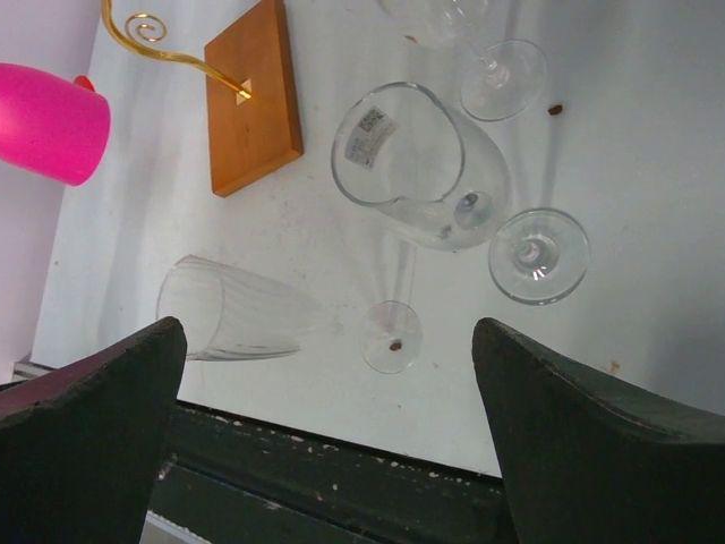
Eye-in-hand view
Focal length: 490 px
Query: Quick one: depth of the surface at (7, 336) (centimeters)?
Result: 76.4 cm.
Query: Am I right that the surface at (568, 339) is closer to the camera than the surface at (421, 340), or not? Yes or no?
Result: Yes.
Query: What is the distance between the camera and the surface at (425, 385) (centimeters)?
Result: 38.3 cm.
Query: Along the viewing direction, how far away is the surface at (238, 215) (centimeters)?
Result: 53.6 cm.
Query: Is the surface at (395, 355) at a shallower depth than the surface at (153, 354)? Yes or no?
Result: No.
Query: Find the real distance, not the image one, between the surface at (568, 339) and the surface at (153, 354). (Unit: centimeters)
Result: 28.8 cm.
